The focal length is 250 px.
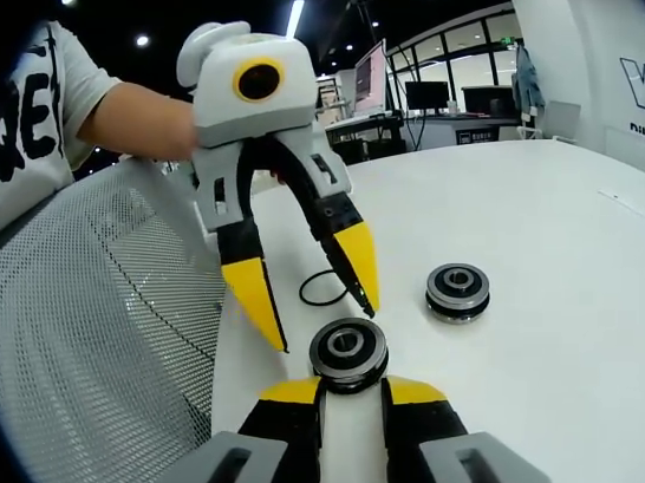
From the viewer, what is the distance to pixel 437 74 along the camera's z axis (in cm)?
316.4

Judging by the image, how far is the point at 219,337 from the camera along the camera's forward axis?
0.18 m

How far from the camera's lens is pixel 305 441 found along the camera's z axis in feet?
0.19

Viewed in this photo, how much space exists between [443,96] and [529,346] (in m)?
2.83

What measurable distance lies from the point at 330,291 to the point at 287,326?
0.04 metres

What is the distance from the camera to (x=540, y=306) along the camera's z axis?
0.11m

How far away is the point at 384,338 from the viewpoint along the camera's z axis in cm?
12.0

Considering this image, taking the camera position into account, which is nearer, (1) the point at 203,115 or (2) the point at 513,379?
(2) the point at 513,379

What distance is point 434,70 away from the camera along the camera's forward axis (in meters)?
3.18

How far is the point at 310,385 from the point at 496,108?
2.68 m

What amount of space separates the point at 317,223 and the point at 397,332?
8.1cm

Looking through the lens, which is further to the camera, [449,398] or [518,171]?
[518,171]

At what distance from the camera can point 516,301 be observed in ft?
0.41

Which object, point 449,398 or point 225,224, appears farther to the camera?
point 225,224

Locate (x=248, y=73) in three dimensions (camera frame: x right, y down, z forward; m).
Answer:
(-0.041, -0.089, 0.107)

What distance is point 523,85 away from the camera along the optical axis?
4.351 ft

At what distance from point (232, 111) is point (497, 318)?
20.0 centimetres

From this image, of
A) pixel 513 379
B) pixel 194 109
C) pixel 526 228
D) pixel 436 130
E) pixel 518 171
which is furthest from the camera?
pixel 436 130

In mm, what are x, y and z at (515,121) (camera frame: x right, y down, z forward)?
(1713, -1163, 1579)

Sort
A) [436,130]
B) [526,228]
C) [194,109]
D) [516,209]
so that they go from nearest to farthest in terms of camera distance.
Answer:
[194,109]
[526,228]
[516,209]
[436,130]

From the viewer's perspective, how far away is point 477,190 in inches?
11.97

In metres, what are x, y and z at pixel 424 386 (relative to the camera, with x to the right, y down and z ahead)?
(0.039, 0.056, 0.079)

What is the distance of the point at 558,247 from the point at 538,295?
0.08 meters
